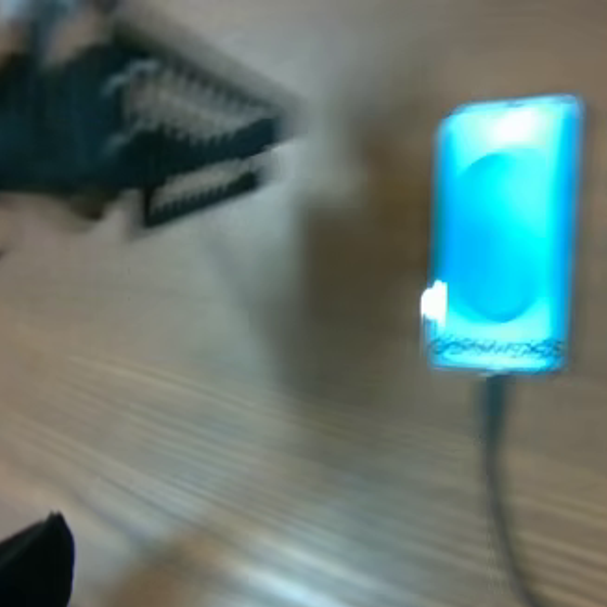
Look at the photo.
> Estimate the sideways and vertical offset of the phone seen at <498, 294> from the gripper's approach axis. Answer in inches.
Right by 2.9 inches, down by 1.9 inches.
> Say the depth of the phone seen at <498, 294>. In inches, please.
Approx. 13.0 inches.
